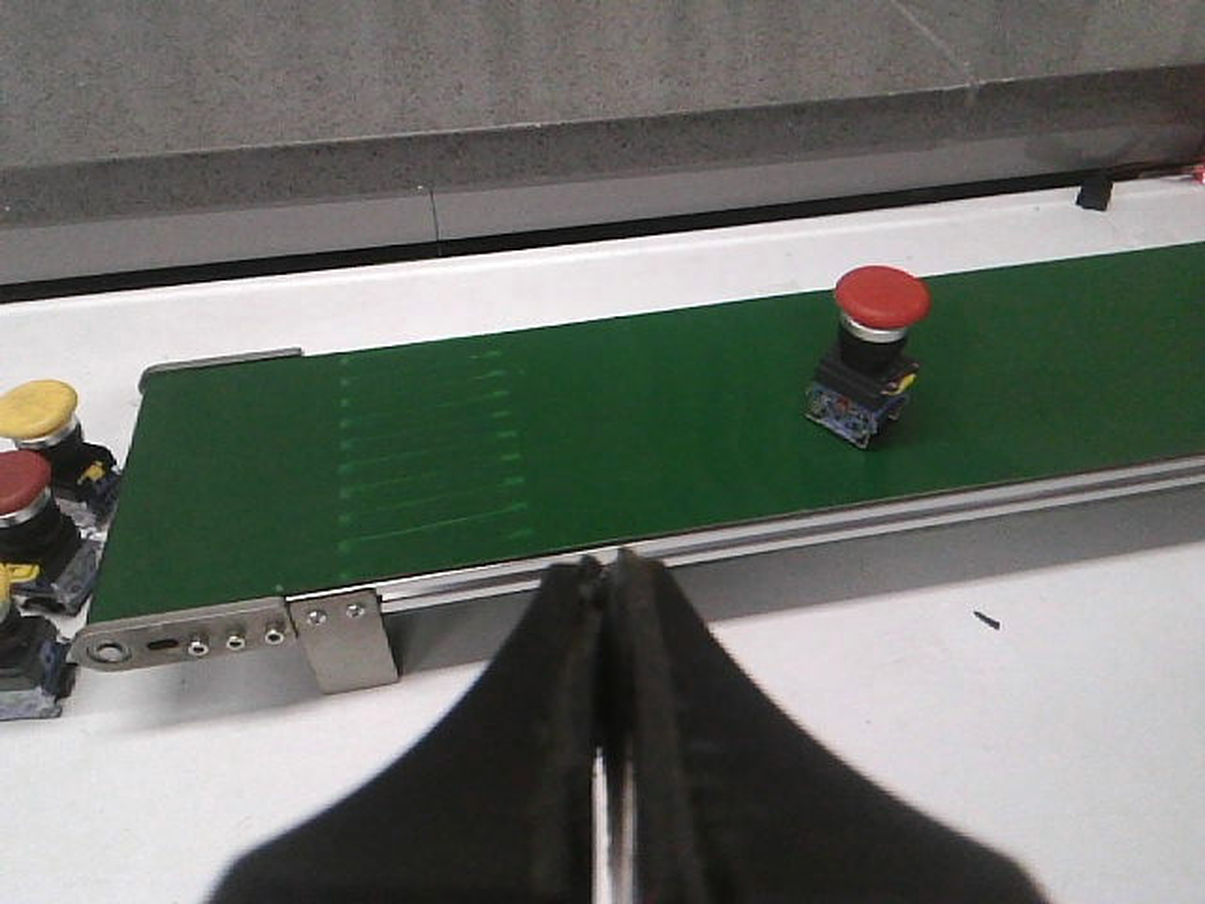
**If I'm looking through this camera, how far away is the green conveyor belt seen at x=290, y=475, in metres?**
0.418 m

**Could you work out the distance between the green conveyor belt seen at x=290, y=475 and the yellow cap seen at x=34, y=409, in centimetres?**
13.2 cm

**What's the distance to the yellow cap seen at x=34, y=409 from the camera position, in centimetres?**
44.0 cm

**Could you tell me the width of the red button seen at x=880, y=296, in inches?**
1.5 in

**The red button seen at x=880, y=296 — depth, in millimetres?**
399 mm

